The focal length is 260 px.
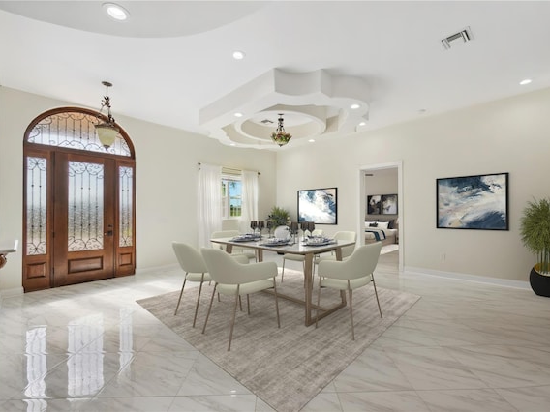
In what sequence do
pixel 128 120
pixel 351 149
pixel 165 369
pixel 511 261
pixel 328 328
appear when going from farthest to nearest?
pixel 351 149
pixel 128 120
pixel 511 261
pixel 328 328
pixel 165 369

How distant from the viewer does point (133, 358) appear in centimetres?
229

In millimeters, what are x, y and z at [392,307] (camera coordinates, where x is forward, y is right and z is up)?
(3303, 1512, -1295)

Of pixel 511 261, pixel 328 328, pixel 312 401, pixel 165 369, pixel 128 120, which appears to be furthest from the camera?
pixel 128 120

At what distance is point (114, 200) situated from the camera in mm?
4986

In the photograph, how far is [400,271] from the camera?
204 inches

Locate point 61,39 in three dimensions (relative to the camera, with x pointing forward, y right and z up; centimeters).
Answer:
(278, -218, 171)

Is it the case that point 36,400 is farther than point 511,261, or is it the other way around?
point 511,261

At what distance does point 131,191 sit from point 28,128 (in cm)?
170

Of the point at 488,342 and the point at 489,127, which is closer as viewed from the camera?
the point at 488,342

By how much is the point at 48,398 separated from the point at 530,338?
4026mm

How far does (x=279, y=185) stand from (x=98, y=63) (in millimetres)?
5227

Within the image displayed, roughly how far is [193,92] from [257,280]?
293cm

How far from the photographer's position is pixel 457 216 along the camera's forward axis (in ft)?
14.9

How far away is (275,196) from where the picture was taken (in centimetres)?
786

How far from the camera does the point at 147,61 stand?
10.3 feet

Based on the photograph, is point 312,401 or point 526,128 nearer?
point 312,401

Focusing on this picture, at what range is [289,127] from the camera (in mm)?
5484

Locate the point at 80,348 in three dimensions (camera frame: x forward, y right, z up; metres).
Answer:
(2.48, -1.77, -1.31)

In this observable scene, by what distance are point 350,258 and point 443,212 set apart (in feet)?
10.5

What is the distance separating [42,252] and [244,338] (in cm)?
380

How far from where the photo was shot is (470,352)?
2.25 meters

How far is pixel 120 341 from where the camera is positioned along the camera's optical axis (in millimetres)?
2583
